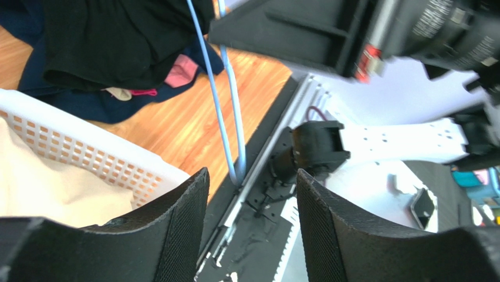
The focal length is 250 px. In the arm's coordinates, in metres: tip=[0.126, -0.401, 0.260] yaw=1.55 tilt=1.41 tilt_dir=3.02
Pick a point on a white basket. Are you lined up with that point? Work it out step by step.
White basket: at (61, 137)
Going straight down, the gripper lands at: (153, 233)
Gap right in the image: about -0.119 m
Gap up in the image: about 0.063 m
Image right, in the arm's axes = (cos(yaw), sin(yaw)) = (cos(1.55), sin(1.55)) = (0.021, 1.000)
Image up, in the arm's axes = (-sin(yaw), cos(yaw)) = (-1.000, 0.021)
Move = gap right * image right + gap up * image up = -0.119 * (0.021, 1.000) + 0.063 * (-1.000, 0.021) = (-0.065, -0.118) m
Target = tip + move = (0.126, -0.401) + (-0.065, -0.118) = (0.061, -0.519) m
Distance to move = sqrt((-0.065)^2 + (-0.118)^2) = 0.135 m
Lined up (within 0.02 m)? 0.135 >= 0.02, so no
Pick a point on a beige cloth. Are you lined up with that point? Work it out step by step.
Beige cloth: at (49, 189)
Going straight down, the gripper lands at: (153, 233)
Gap right in the image: about -0.110 m
Gap up in the image: about 0.009 m
Image right, in the arm's axes = (cos(yaw), sin(yaw)) = (cos(1.55), sin(1.55)) = (0.021, 1.000)
Image up, in the arm's axes = (-sin(yaw), cos(yaw)) = (-1.000, 0.021)
Move = gap right * image right + gap up * image up = -0.110 * (0.021, 1.000) + 0.009 * (-1.000, 0.021) = (-0.011, -0.110) m
Target = tip + move = (0.126, -0.401) + (-0.011, -0.110) = (0.115, -0.511) m
Distance to move = sqrt((-0.011)^2 + (-0.110)^2) = 0.111 m
Lined up (within 0.02 m)? 0.111 >= 0.02, so no
